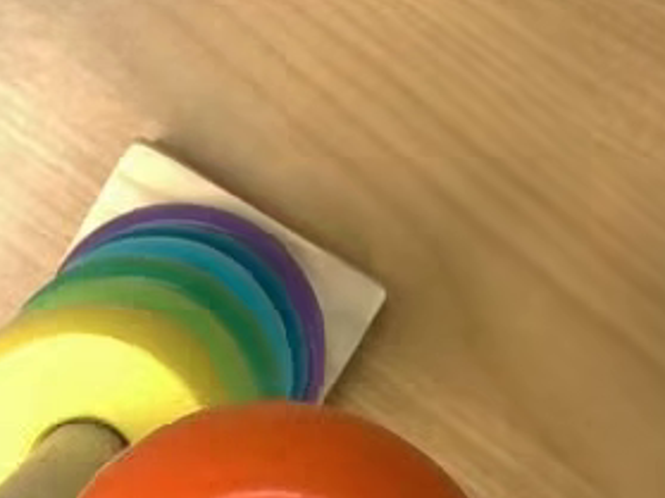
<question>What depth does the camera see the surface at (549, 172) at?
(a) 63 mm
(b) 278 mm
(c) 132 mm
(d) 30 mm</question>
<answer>(b) 278 mm</answer>
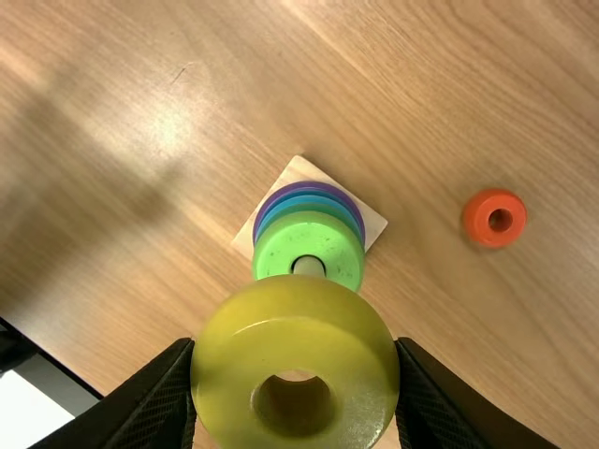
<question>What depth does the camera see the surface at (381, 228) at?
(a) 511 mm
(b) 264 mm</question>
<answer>(b) 264 mm</answer>
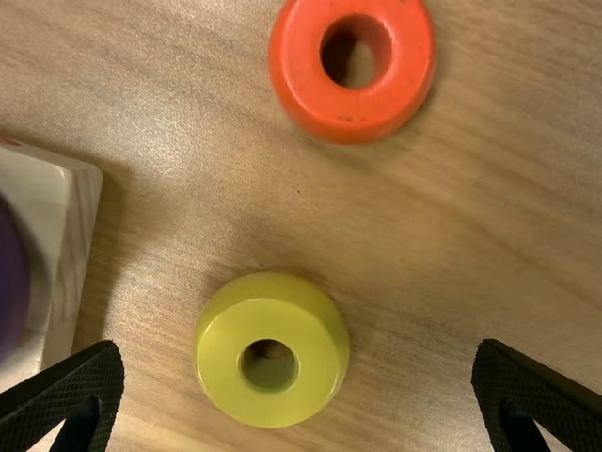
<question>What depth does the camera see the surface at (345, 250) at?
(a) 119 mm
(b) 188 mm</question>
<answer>(a) 119 mm</answer>
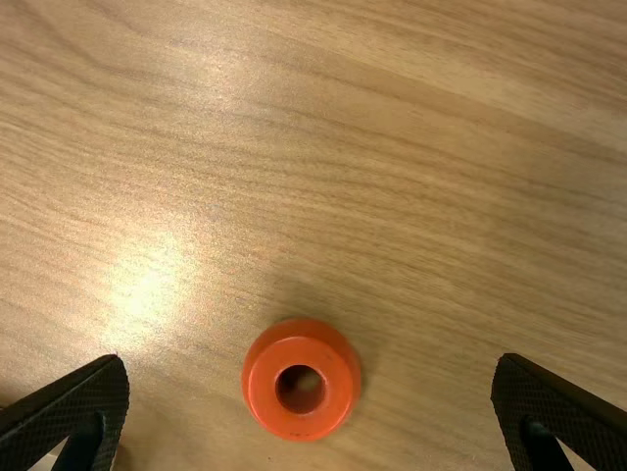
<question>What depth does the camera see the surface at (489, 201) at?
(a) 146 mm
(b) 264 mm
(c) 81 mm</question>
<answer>(a) 146 mm</answer>
